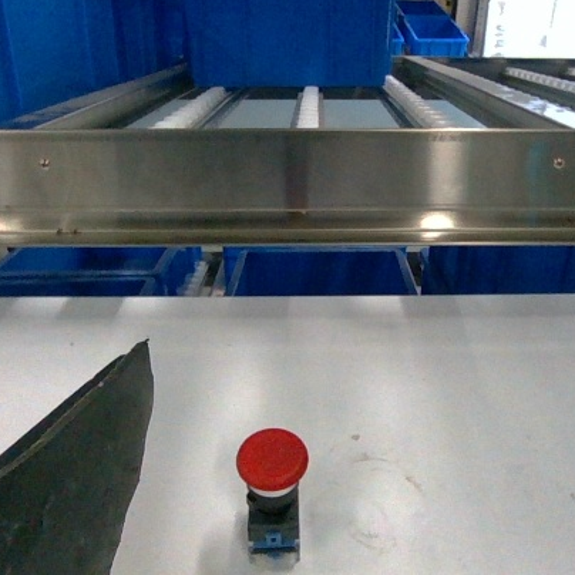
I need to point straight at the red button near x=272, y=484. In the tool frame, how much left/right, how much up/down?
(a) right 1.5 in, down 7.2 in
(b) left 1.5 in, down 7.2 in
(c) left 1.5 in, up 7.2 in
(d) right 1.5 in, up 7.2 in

(b) left 1.5 in, down 7.2 in

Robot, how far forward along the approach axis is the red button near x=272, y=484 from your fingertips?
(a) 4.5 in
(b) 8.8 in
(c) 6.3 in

(a) 4.5 in

